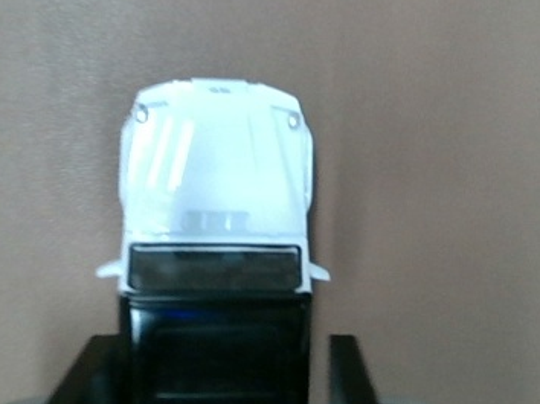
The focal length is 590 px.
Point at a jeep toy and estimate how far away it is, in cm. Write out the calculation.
Location: (214, 270)
Edges: (119, 288), (310, 288)
Span in pixels = 310 − 119 = 191 px
Actual span ≈ 4.4 cm
Depth = focal length × actual span / span in pixels = 590 × 4.4 / 191 = 13.6 cm
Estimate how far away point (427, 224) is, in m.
0.180
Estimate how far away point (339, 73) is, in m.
0.179
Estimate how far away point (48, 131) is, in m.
0.173
